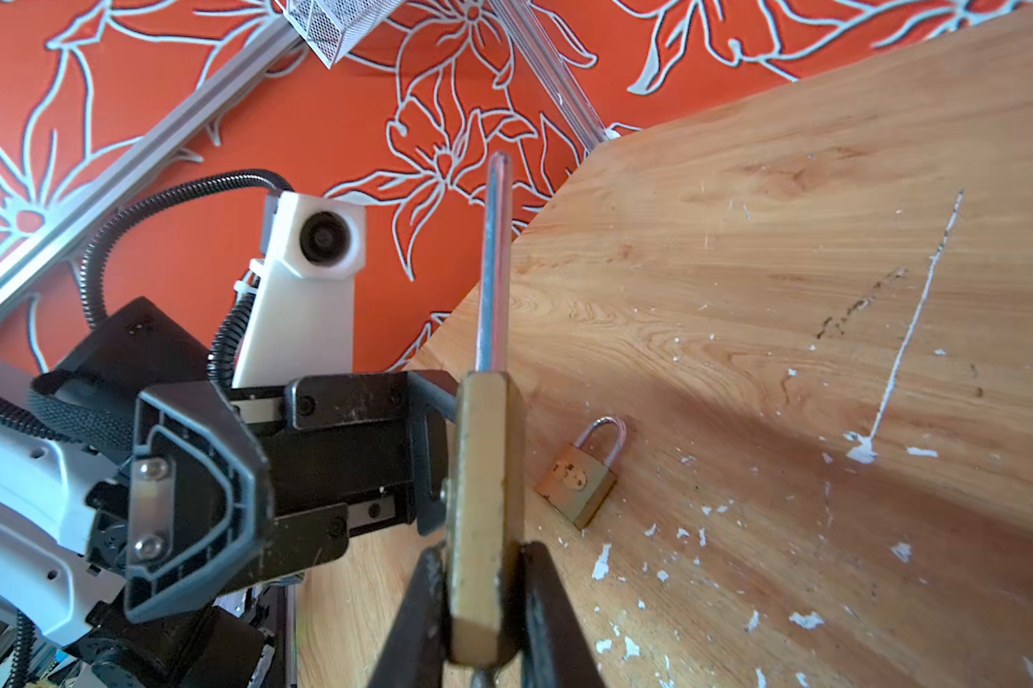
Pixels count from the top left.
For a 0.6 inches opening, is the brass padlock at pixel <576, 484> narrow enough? Nope.
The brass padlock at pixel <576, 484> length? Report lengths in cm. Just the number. 7.4
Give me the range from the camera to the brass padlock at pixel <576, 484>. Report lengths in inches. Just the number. 11.8
